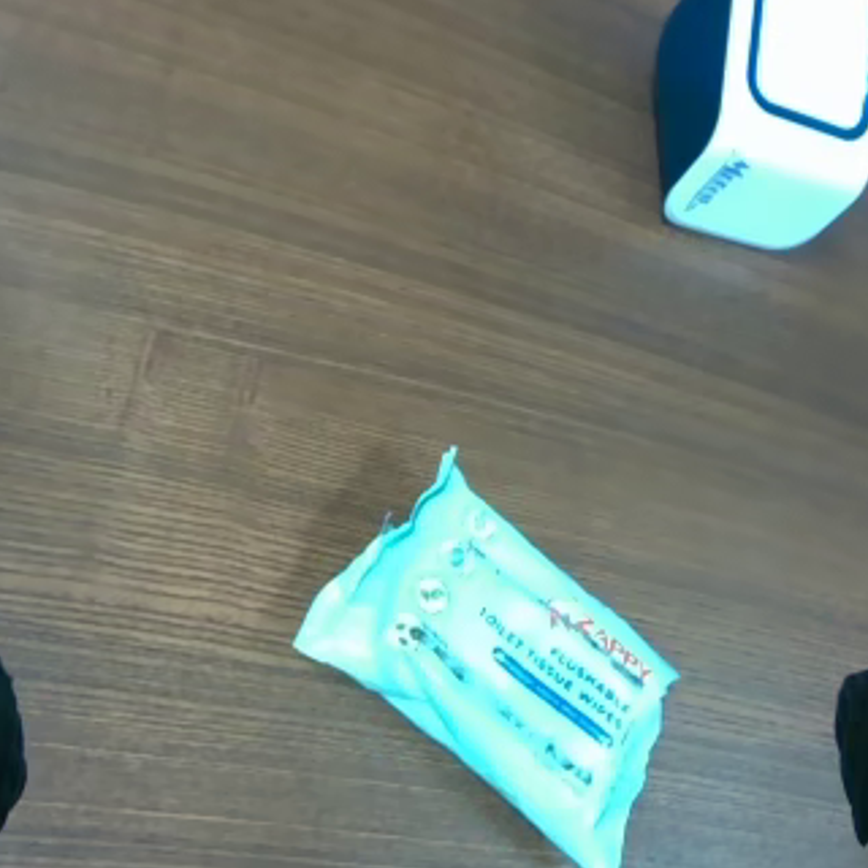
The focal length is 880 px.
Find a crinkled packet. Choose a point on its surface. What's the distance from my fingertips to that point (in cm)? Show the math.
Where the fingertips would meet: pixel (437, 698), depth ~ 9.5 cm
Crinkled packet: pixel (451, 617), depth ~ 28.0 cm
Ahead = object depth - fingertip depth = 28.0 - 9.5 = 18.5 cm
Right of the fingertips ~ 0.3 cm
Down from the fingertips ~ 3.9 cm
Total distance = sqrt(ahead**2 + right**2 + down**2) = sqrt(18.5**2 + 0.3**2 + 3.9**2) = 18.9 cm
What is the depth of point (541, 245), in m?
0.39
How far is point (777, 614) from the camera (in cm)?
36.6
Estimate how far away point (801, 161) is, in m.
0.39
